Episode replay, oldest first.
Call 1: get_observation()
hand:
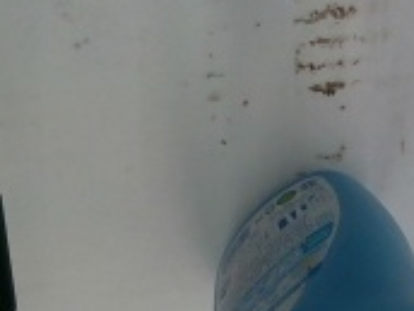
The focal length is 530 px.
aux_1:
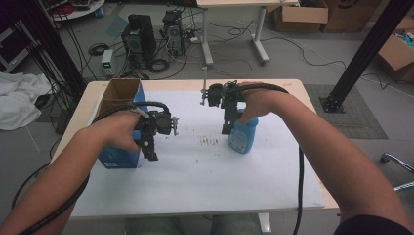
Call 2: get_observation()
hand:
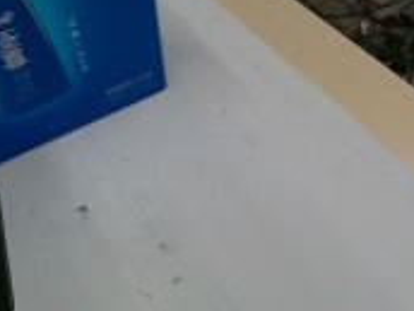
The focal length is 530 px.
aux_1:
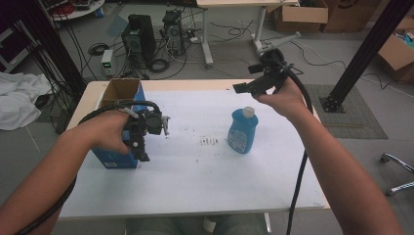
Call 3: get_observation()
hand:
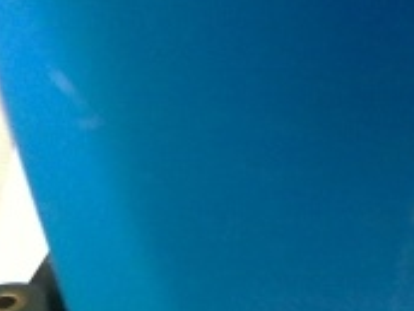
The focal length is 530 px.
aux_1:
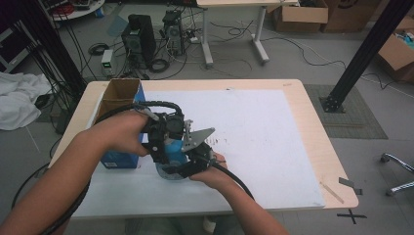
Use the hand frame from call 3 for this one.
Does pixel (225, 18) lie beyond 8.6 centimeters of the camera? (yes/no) no
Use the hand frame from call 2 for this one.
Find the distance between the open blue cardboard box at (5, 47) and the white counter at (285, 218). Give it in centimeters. Around 24.8 centimeters, point to point.
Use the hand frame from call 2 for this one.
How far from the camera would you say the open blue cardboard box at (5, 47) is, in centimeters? 39.4 centimeters, roughly.
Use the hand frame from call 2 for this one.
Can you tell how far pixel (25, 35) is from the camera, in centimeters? Somewhere near 39.4 centimeters.
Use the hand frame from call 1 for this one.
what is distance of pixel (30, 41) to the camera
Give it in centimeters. 25.1 centimeters or so.
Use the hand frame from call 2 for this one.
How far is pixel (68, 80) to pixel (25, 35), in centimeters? The distance is about 5.8 centimeters.
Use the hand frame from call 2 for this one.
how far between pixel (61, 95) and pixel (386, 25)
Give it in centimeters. roughly 127.7 centimeters
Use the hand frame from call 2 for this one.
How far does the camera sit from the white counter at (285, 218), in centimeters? Roughly 41.2 centimeters from the viewpoint.
